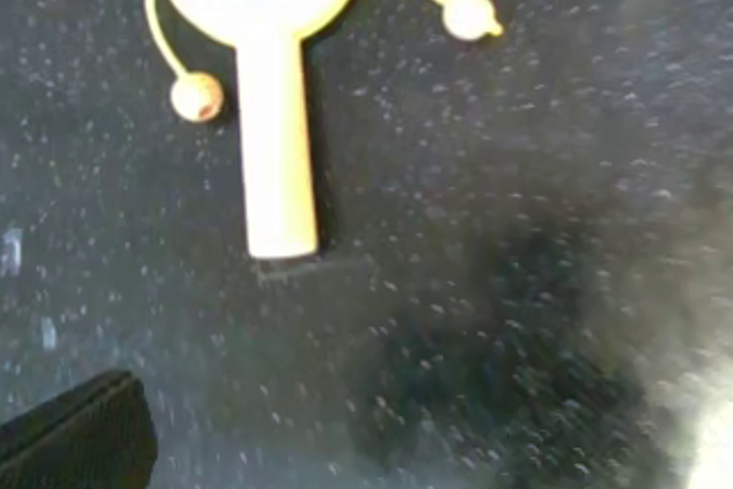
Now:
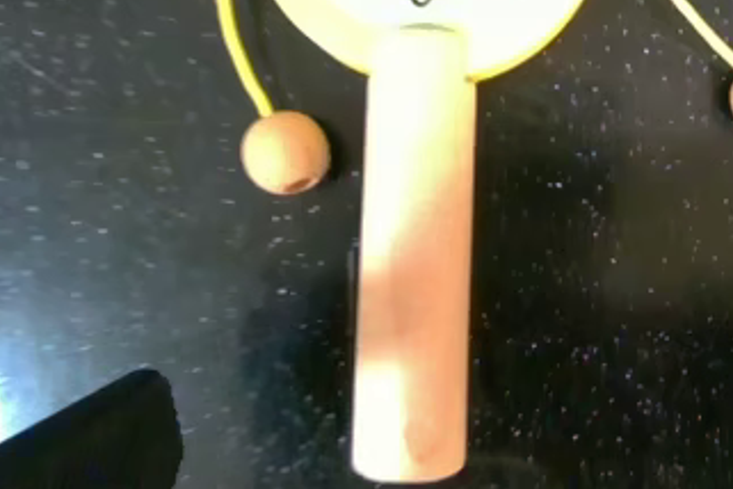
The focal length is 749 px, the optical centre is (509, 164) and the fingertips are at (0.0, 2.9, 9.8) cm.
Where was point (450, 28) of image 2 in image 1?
[278, 9]
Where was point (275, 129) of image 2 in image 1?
[188, 82]
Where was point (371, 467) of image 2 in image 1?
[259, 248]
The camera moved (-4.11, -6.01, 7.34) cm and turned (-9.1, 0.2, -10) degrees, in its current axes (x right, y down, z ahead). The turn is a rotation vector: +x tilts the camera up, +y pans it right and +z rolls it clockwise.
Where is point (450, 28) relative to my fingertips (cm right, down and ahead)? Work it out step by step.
Same point in image 1: (278, 9)
Lens distortion: small
Corrected for the turn = (278, 9) rotated by (9.1, -0.2, 10) degrees = (306, -161)
Parallax in y = -161 − 28 = -189 px
Pixels from centre = -161 − 164 = -325 px
Depth = (focal length × move down − pixels from centre × move ahead) / parallax = (749 × (-6.01) − (-325) × 7.34) / (-189) = (-4501.49 − (-2385.5)) / (-189) = -2115.99 / (-189) = 11.2 cm
Right of the camera = (x − centre x) × depth / focal length = (450 − 509) × 11.2 / 749 = -0.9 cm
Down from the camera = (y − centre y) × depth / focal length = (28 − 164) × 11.2 / 749 = -2.0 cm
From the fingertips = (right, down, depth) − fingertips = (-0.9, -2.0, 11.2) − (0.0, 2.9, 9.8) = (-0.9, -4.9, 1.4) cm
Would the fingertips close on that exact spot? no
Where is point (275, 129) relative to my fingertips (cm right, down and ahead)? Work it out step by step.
Same point in image 1: (188, 82)
Lens distortion: small
Corrected for the turn = (188, 82) rotated by (9.1, -0.2, 10) degrees = (203, -99)
Parallax in y = -99 − 129 = -228 px
Pixels from centre = -99 − 164 = -263 px
Depth = (focal length × move down − pixels from centre × move ahead) / parallax = (749 × (-6.01) − (-263) × 7.34) / (-228) = (-4501.49 − (-1930.42)) / (-228) = -2571.07 / (-228) = 11.3 cm
Right of the camera = (x − centre x) × depth / focal length = (275 − 509) × 11.3 / 749 = -3.5 cm
Down from the camera = (y − centre y) × depth / focal length = (129 − 164) × 11.3 / 749 = -0.5 cm
From the fingertips = (right, down, depth) − fingertips = (-3.5, -0.5, 11.3) − (0.0, 2.9, 9.8) = (-3.5, -3.4, 1.5) cm
Would the fingertips close on that exact spot? no
